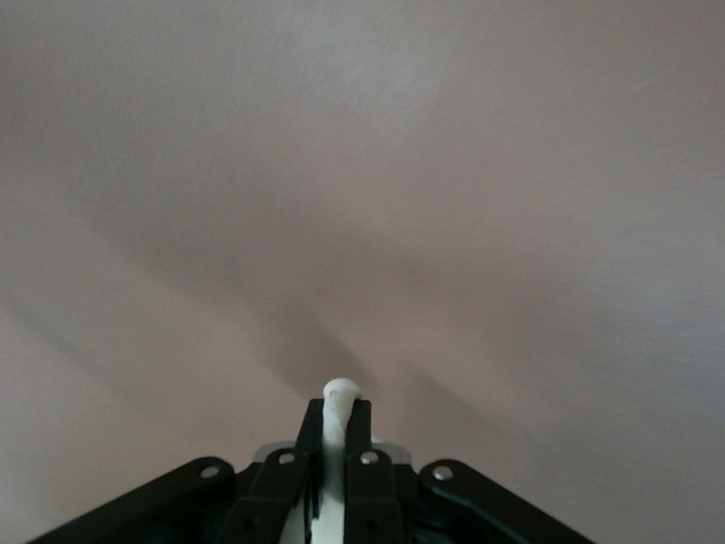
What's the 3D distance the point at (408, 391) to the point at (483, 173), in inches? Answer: around 4 inches
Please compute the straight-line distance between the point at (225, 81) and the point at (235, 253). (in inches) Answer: around 3 inches
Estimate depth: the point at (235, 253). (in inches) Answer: around 8 inches
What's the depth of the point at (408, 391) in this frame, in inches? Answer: around 8 inches
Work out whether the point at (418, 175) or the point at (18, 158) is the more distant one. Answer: the point at (18, 158)
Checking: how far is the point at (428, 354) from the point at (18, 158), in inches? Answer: around 9 inches
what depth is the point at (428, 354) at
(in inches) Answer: around 8 inches
